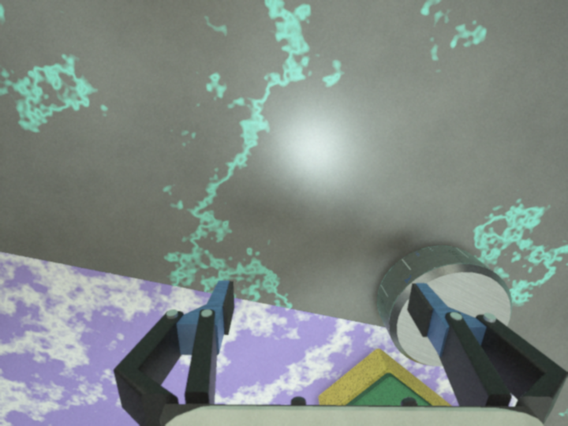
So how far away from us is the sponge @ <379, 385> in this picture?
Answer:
Approx. 23.5 cm.
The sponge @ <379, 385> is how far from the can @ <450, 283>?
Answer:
Approx. 9.6 cm.
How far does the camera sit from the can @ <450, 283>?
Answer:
Approx. 20.3 cm.
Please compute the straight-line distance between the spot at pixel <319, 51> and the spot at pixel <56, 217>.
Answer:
Approx. 20.6 cm.
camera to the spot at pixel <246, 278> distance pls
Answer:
Approx. 23.7 cm.
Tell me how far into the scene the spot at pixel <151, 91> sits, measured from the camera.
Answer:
Approx. 19.2 cm.
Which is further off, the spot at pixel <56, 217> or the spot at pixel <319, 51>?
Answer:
The spot at pixel <56, 217>.
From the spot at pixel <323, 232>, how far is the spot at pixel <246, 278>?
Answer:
Approx. 6.8 cm.
